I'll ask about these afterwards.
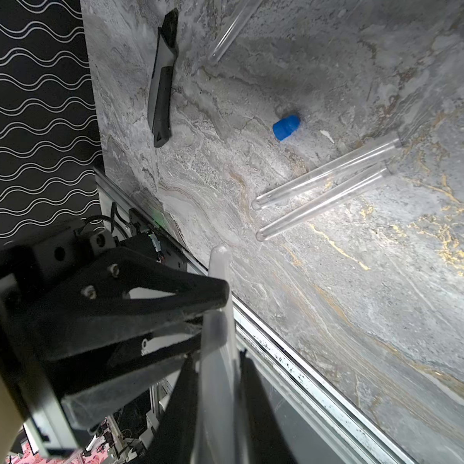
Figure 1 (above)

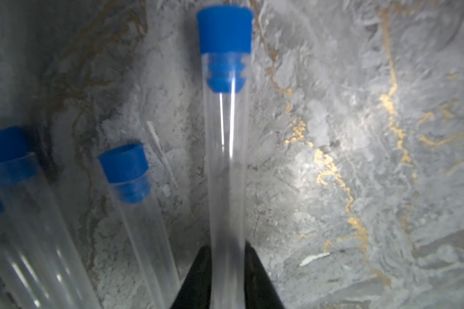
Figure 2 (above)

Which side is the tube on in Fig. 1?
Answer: right
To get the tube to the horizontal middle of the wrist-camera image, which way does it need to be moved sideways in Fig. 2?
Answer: right
